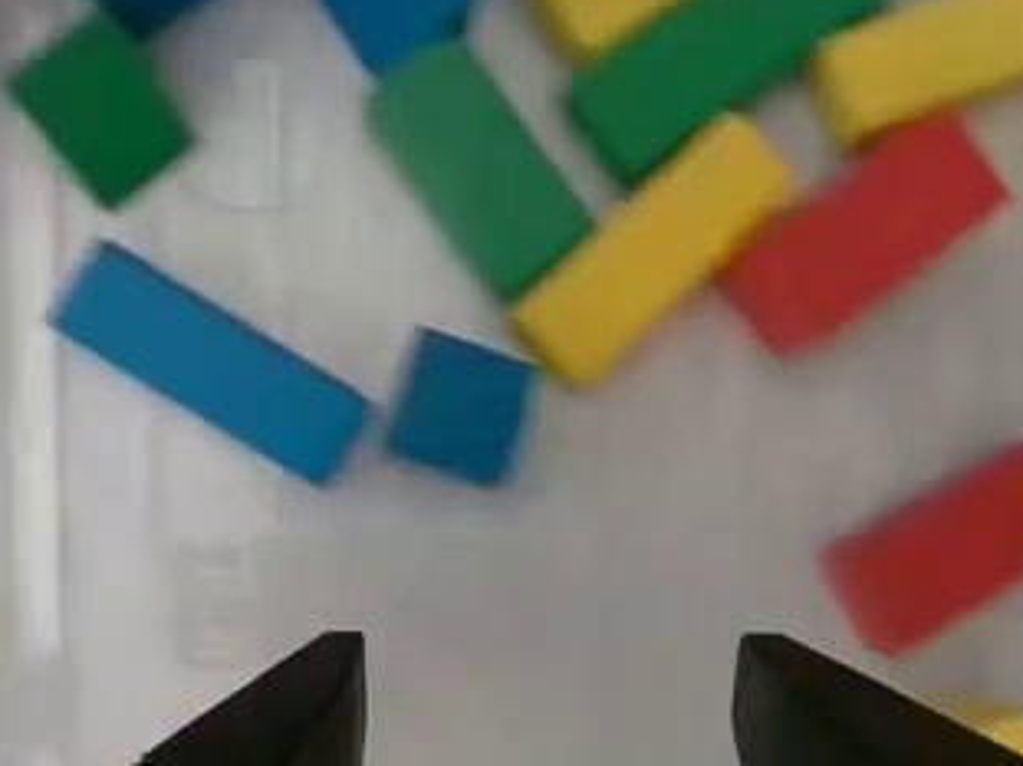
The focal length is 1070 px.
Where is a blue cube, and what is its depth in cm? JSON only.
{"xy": [458, 406], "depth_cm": 24.3}
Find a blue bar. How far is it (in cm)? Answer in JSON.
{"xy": [212, 363], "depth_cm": 25.3}
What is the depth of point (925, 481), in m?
0.281
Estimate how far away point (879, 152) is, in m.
0.251
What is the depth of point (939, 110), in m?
0.268
